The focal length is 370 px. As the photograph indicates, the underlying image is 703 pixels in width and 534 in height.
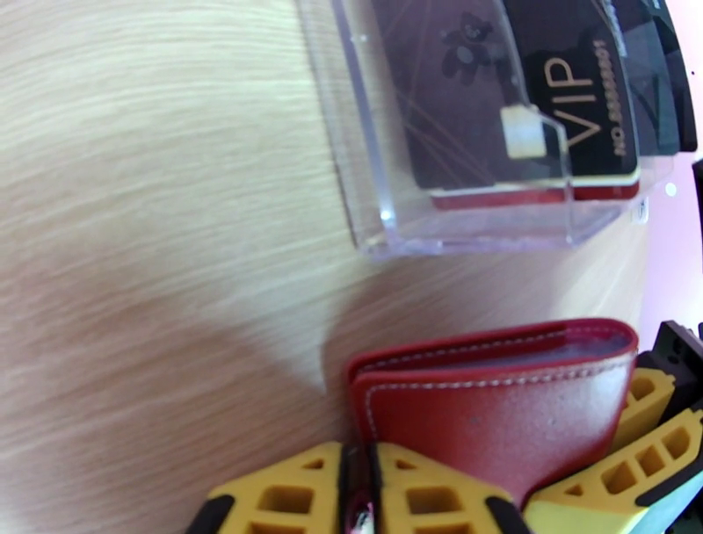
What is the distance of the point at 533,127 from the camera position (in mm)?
64

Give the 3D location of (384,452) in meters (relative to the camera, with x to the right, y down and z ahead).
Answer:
(0.007, 0.043, 0.081)

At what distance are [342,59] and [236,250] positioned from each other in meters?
0.049

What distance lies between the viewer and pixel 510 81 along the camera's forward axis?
0.200ft

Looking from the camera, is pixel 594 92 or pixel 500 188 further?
pixel 500 188

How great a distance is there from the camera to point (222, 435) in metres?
0.072

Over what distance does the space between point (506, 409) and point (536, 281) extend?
0.315ft

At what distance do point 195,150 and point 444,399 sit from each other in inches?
2.83

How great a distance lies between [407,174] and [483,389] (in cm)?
5.2

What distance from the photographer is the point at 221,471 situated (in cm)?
7.2

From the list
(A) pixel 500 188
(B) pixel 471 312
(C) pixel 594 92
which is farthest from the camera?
(B) pixel 471 312

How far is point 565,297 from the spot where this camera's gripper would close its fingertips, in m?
0.151

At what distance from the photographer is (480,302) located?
0.407 ft

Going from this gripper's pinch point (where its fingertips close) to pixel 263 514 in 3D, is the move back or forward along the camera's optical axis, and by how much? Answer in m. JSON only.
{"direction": "back", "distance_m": 0.034}

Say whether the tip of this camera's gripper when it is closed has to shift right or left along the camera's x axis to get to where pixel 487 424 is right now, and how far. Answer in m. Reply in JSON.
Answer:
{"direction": "right", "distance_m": 0.028}

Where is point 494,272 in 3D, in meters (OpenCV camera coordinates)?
(0.050, -0.001, 0.127)

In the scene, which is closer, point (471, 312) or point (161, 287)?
point (161, 287)

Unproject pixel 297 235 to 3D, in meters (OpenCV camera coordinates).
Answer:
(-0.012, -0.008, 0.077)

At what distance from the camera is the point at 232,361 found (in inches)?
2.82

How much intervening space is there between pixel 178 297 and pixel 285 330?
0.081 feet

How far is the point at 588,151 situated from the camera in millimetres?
62

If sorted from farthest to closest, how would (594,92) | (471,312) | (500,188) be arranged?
(471,312), (500,188), (594,92)

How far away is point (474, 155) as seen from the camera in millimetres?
75

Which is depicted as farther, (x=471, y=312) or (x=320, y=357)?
(x=471, y=312)

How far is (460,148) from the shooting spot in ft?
0.248

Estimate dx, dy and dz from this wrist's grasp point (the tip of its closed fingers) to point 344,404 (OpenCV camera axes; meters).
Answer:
(-0.005, -0.014, 0.002)

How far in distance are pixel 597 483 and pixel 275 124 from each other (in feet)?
0.413
